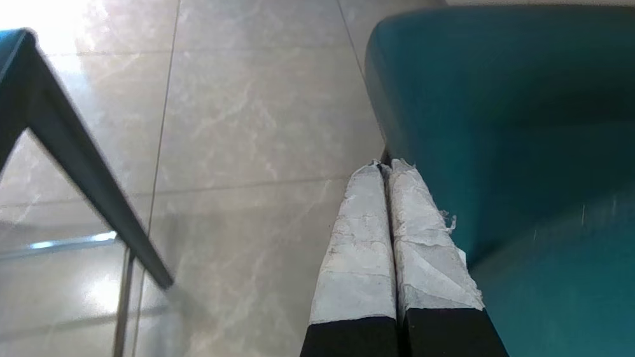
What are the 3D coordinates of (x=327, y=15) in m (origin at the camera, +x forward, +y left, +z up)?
(1.608, -0.043, 0.620)

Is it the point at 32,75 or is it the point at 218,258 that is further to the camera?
the point at 218,258

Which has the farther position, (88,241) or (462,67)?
(88,241)

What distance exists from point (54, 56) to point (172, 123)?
0.506 metres

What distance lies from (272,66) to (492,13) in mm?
1042

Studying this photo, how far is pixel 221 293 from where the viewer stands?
0.867 m

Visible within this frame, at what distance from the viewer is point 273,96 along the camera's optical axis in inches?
50.80

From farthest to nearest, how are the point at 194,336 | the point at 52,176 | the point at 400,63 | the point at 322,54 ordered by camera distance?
the point at 322,54 → the point at 52,176 → the point at 194,336 → the point at 400,63

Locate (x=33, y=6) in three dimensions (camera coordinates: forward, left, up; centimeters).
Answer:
(153.8, 99.0, 59.9)

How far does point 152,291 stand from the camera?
86.6 centimetres

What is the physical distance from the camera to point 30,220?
0.970m

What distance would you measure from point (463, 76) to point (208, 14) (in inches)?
55.90

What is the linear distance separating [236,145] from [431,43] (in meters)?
0.828

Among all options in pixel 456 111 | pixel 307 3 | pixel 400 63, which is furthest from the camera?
pixel 307 3

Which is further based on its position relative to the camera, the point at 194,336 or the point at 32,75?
the point at 194,336

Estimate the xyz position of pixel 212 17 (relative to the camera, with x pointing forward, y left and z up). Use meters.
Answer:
(1.564, 0.380, 0.586)

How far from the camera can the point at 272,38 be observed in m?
1.493

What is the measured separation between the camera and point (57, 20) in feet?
4.906

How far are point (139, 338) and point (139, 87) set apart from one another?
780mm

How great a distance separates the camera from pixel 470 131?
321 millimetres

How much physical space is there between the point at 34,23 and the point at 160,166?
83.0 centimetres

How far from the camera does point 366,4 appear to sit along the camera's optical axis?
65.79 inches

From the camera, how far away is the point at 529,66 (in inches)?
14.17
